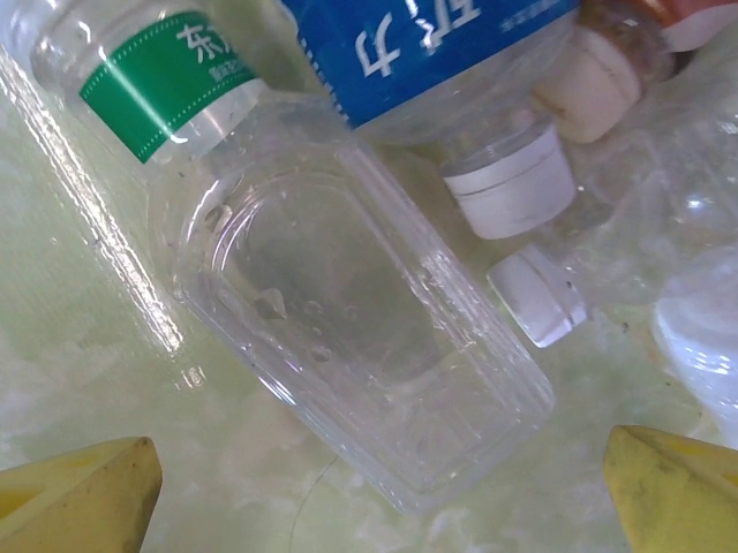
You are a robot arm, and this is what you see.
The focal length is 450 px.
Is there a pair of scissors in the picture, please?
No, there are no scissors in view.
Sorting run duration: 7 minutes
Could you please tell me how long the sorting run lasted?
7 minutes
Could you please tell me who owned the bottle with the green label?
I'm sorry, but the photo can't tell me who owned it.
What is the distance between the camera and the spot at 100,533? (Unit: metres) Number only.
0.076
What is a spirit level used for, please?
A spirit level is used to check whether a surface is perfectly horizontal or vertical.
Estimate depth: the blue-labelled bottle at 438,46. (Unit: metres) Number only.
0.085
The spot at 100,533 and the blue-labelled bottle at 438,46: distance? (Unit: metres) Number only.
0.106
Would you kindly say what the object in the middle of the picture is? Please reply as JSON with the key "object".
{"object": "clear plastic bottle"}
